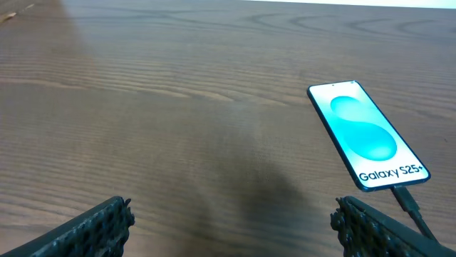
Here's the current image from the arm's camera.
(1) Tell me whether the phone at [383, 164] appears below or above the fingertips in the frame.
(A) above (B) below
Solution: (A) above
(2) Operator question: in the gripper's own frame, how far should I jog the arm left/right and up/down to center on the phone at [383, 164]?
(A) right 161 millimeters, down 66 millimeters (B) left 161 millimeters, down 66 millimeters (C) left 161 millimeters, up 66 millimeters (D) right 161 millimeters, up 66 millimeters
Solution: (A) right 161 millimeters, down 66 millimeters
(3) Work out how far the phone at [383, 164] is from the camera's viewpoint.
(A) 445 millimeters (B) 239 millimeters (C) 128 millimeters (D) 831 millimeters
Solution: (B) 239 millimeters
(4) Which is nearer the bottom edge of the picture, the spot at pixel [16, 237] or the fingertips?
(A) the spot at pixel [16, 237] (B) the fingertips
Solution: (A) the spot at pixel [16, 237]
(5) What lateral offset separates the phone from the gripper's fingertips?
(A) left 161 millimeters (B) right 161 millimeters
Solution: (B) right 161 millimeters
